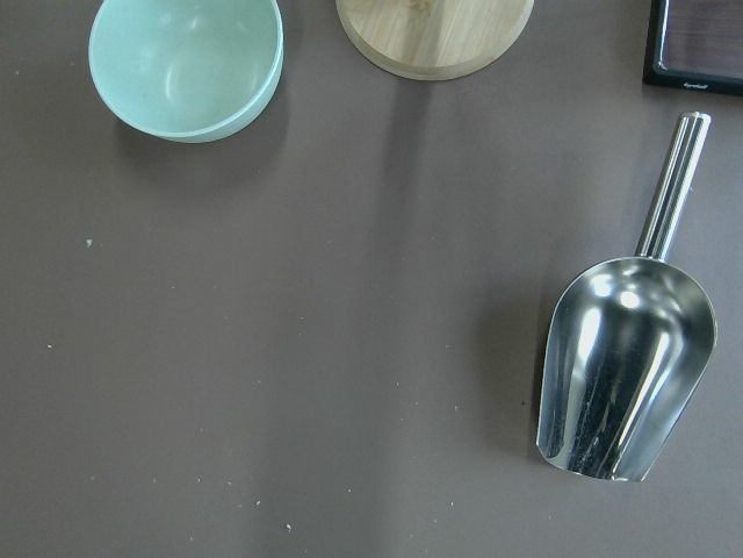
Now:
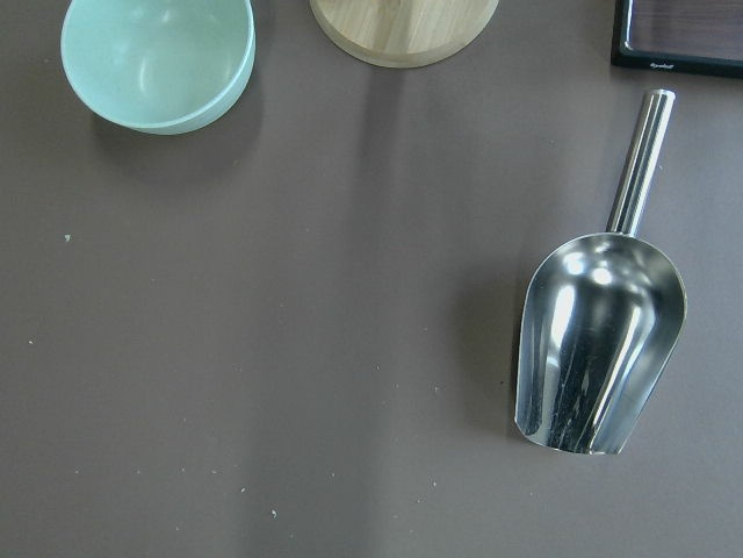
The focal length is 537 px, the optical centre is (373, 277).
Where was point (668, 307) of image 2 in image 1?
[696, 334]
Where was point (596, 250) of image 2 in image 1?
[624, 273]
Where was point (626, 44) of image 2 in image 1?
[659, 63]
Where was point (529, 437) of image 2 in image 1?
[550, 460]
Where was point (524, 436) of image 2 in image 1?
[544, 459]
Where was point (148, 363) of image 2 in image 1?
[166, 371]
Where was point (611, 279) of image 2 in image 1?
[638, 303]
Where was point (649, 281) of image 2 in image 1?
[678, 307]
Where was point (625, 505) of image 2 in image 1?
[645, 532]
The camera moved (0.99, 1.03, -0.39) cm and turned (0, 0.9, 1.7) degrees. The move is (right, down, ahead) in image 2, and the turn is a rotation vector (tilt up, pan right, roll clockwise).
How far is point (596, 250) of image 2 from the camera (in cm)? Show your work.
Match in image 1: (624, 273)
Lens distortion: small
Without the rotation = (624, 273) rotated by (0, -0.9, -1.7) degrees = (614, 266)
Disparity in x = 614 - 596 = 18 px
Pixels from centre = 614 - 373 = 241 px
Depth = (focal length * move right - pixels from centre * move ahead) / disparity = (537 * 0.99 - 241 * (-0.39)) / 18 = (531.63 - (-93.99)) / 18 = 625.62 / 18 = 34.8 cm
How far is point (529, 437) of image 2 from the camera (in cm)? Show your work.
Match in image 1: (550, 460)
Lens distortion: small
Without the rotation = (550, 460) rotated by (0, -0.9, -1.7) degrees = (546, 454)
Disparity in x = 546 - 529 = 17 px
Pixels from centre = 546 - 373 = 173 px
Depth = (focal length * move right - pixels from centre * move ahead) / disparity = (537 * 0.99 - 173 * (-0.39)) / 17 = (531.63 - (-67.47)) / 17 = 599.1 / 17 = 35.2 cm
